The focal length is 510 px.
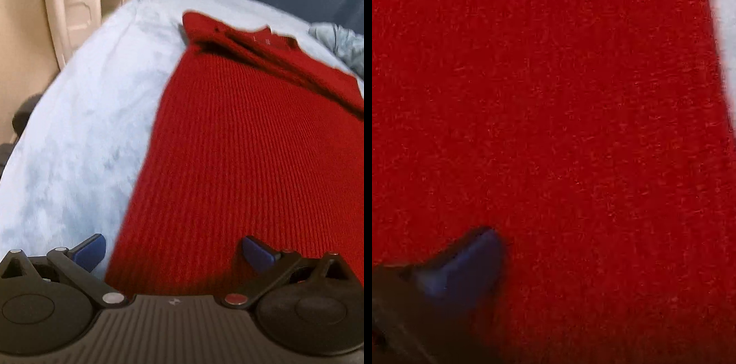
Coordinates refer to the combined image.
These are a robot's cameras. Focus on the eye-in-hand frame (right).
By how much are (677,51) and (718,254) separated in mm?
75

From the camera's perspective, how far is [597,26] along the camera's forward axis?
186 millimetres

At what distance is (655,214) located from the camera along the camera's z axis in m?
0.150

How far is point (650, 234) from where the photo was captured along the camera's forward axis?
0.485ft

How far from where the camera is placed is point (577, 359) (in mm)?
138

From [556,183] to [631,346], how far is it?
56 mm

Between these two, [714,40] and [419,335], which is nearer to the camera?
[419,335]

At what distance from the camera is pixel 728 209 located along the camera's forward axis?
0.475ft

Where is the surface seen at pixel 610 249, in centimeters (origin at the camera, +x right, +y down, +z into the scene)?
(1.6, 2.0, 14.9)

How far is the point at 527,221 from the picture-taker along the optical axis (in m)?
0.160

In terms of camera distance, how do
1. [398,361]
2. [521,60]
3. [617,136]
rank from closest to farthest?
[398,361]
[617,136]
[521,60]

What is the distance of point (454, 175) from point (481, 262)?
0.058m

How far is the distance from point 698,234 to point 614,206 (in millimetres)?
26

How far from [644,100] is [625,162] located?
2.4 centimetres

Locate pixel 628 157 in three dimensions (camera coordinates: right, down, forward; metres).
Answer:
(0.023, -0.008, 0.160)

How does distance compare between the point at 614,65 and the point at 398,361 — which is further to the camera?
the point at 614,65

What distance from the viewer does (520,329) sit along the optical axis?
146 millimetres

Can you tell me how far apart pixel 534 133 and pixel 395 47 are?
8.3 cm

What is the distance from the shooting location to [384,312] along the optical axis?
0.277 ft

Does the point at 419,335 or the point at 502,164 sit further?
the point at 502,164

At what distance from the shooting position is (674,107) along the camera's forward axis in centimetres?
16.4

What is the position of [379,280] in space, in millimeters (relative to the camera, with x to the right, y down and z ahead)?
(-34, 19, 95)

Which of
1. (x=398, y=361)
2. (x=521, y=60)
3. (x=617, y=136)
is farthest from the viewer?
(x=521, y=60)
